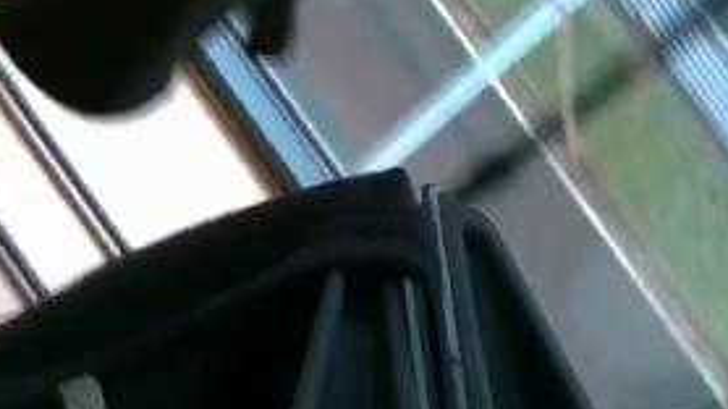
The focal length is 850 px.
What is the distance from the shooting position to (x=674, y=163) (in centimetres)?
128.0

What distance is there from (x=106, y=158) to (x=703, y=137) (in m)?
0.994

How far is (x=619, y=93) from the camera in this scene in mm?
1240

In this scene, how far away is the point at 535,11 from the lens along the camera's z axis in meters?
1.332

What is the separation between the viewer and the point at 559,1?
1.250 metres

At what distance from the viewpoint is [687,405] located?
4.689 ft

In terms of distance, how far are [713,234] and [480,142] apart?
411 millimetres

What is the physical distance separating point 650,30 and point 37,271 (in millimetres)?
1007

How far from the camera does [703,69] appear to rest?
3.931 feet

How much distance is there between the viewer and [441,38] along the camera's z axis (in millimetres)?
1459

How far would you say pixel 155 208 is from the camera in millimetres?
1533

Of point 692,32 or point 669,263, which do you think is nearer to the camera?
point 692,32

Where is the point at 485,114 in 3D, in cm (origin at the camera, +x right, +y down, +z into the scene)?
(20.4, -15.1, 145.9)

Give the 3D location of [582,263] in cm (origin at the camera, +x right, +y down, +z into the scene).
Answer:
(37.1, 10.3, 145.4)

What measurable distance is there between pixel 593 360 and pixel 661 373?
0.405 feet

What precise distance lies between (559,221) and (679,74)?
1.094 feet

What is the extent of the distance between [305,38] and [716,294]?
34.41 inches

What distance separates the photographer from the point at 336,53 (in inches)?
63.96

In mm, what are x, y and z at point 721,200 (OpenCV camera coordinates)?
(523, -4, 1253)
